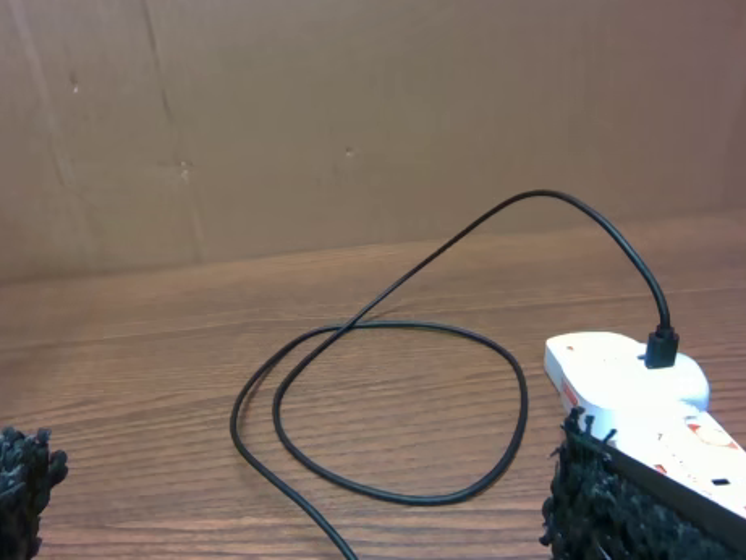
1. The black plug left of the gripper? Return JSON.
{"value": false}
